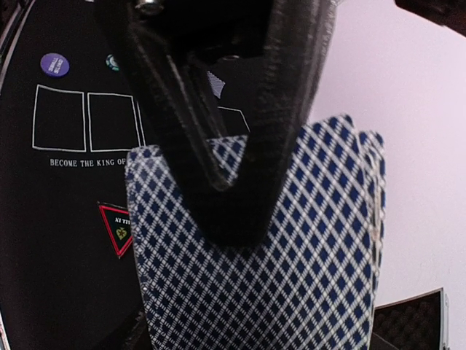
[request] How far ahead of the fingertips is the purple disc at (54, 65), measured along the gripper's pointing direction?
[reply] 24.3 centimeters ahead.
[request] Tell me whether the purple disc at (54, 65) is left or right of the end effector.
[reply] left
[request] wrist camera: gripper needs up or down to point at the purple disc at (54, 65)?
[reply] Shift up, then it points at the purple disc at (54, 65).
